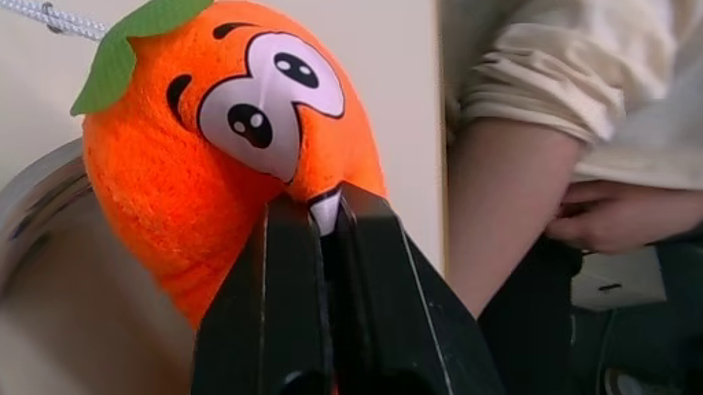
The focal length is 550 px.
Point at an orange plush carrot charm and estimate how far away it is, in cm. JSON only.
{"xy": [231, 113], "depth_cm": 9.2}
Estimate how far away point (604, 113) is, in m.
0.363
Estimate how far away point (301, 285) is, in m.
0.067
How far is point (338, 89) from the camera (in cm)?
9.7
